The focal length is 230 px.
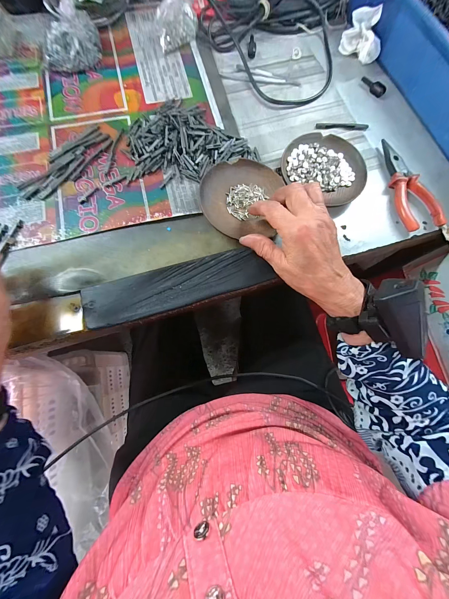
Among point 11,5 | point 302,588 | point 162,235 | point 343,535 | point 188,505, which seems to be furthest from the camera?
point 11,5

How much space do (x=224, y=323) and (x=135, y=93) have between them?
2.356 ft

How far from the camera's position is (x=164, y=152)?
1.007ft

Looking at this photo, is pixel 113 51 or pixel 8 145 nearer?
pixel 8 145

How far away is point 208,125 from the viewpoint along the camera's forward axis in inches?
12.83

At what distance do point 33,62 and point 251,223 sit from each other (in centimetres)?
42.0

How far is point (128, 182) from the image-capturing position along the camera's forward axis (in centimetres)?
30.0

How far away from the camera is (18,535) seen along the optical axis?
0.669 ft

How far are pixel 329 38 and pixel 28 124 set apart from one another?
0.505 m

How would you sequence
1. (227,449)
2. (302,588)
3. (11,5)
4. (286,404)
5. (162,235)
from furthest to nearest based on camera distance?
(11,5) → (286,404) → (162,235) → (227,449) → (302,588)

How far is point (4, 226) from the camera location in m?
0.275

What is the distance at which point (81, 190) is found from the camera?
29.5cm

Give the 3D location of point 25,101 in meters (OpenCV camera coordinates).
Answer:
(-0.286, -0.284, 0.327)

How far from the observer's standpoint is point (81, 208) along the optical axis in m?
0.288

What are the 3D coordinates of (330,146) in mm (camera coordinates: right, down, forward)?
(149, -215, 321)

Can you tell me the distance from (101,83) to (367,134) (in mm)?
410

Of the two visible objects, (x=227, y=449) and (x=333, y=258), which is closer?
(x=333, y=258)

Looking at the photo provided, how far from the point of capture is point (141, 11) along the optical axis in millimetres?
385

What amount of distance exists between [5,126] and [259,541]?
1.783 feet

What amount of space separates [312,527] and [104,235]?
1.108 ft

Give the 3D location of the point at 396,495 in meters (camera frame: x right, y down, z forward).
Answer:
(0.132, 0.150, 0.175)

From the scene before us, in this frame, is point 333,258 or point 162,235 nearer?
point 333,258

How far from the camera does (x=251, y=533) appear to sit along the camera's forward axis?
0.162 meters
